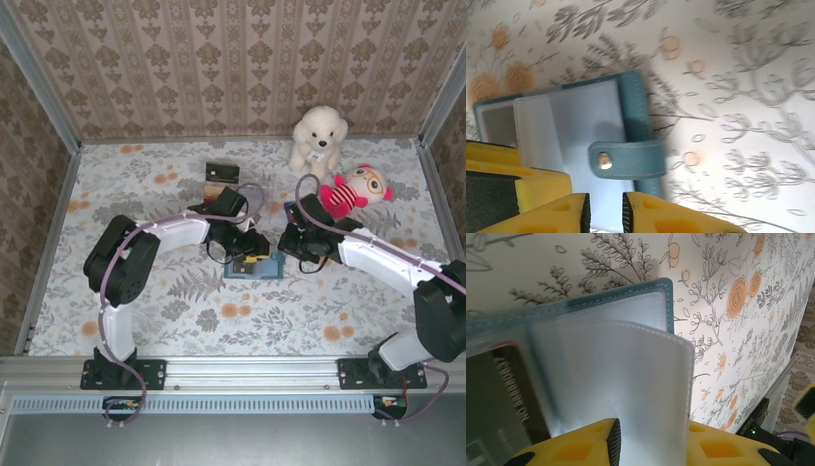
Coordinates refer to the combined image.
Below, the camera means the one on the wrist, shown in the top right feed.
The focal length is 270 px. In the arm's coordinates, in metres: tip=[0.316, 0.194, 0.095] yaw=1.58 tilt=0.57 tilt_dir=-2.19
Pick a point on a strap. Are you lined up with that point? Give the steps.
Strap: at (625, 161)
Spot straight below the gripper: (653, 157)
Gap right in the image ≈ -0.014 m
Gap up in the image ≈ -0.004 m
Image right, in the arm's axes = (cos(yaw), sin(yaw)) = (cos(1.58), sin(1.58)) = (-0.009, 1.000)
Image up, in the arm's axes = (-sin(yaw), cos(yaw)) = (-1.000, -0.009)
Move = gap right × image right + gap up × image up = -0.014 × (-0.009, 1.000) + (-0.004) × (-1.000, -0.009) = (0.004, -0.014) m
New position = tip + move = (0.316, 0.194) + (0.004, -0.014) = (0.320, 0.180) m
Length of the move = √(0.004² + (-0.014)²) = 0.015 m
Lined up (within 0.02 m)? 0.015 < 0.02, so yes
